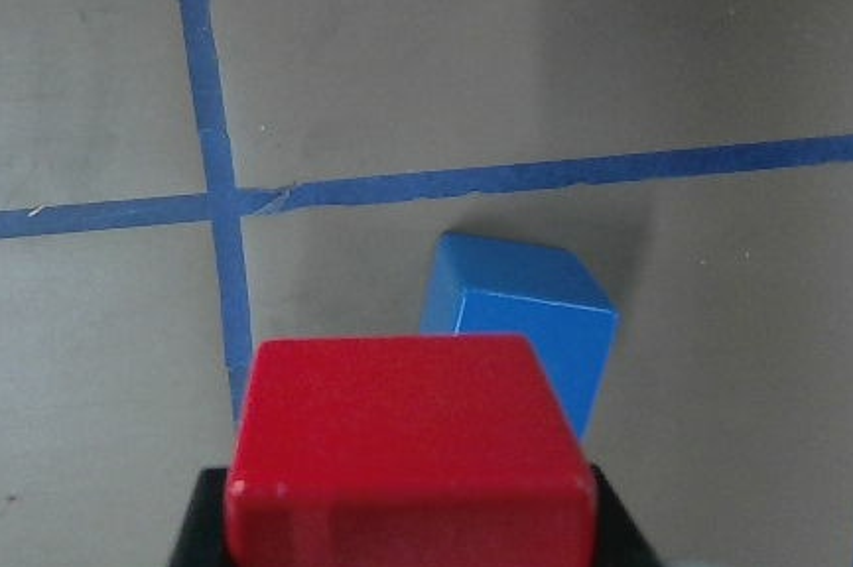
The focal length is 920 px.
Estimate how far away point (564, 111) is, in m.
0.31
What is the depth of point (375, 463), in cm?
12.6
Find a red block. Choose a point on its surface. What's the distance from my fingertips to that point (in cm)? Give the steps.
Where the fingertips would meet: pixel (396, 514), depth ~ 16.0 cm
Red block: pixel (410, 504), depth ~ 12.1 cm
Forward = object depth - fingertip depth = 12.1 - 16.0 = -3.9 cm
Right of the fingertips ~ -0.1 cm
Down from the fingertips ~ -1.5 cm
Distance = sqrt(forward**2 + right**2 + down**2) = sqrt((-3.9)**2 + (-0.1)**2 + (-1.5)**2) = 4.2 cm
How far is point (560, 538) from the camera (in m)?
0.12
